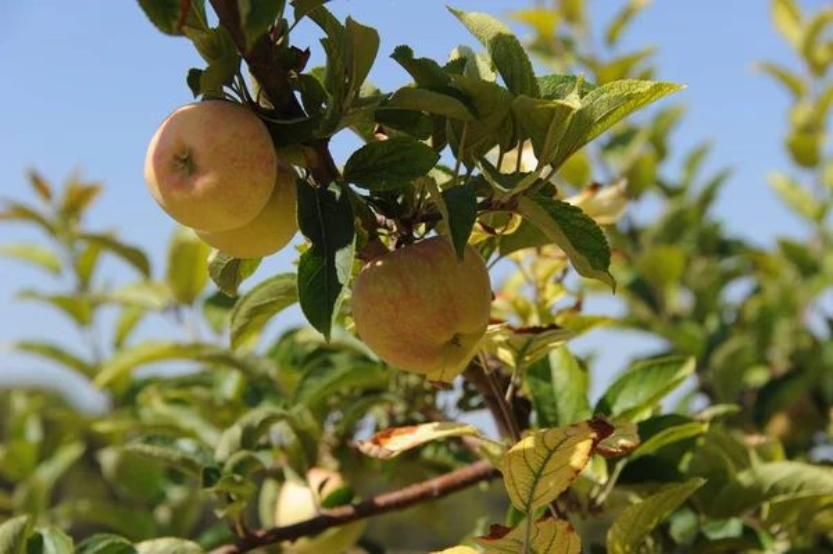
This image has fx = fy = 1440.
- Would you mind estimating how wide the apple @ [424, 307] is?
- Roughly 7.0 cm
- At what distance from the camera does the yellowing leaf @ [411, 438] appear?
- Roughly 77.3 cm
